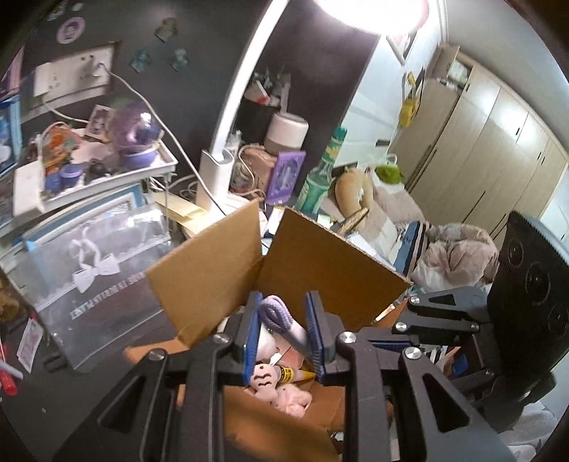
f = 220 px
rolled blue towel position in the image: not in frame
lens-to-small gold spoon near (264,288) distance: not in the image
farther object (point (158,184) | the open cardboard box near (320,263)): point (158,184)
